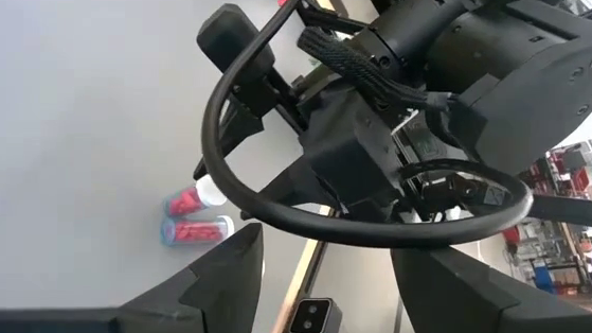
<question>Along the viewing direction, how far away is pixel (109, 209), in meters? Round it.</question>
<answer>About 0.27 meters from the camera.</answer>
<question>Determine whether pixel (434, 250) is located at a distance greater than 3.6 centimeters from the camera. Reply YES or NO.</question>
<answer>YES.</answer>
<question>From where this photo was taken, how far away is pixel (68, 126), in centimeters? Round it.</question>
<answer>26 centimeters.</answer>
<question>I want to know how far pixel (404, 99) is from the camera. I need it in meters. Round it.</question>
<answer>Roughly 0.19 meters.</answer>
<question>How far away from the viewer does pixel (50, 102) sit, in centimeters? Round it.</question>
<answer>Somewhere near 26 centimeters.</answer>
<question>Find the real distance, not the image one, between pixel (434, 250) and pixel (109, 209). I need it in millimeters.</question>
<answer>It's about 258 millimeters.</answer>
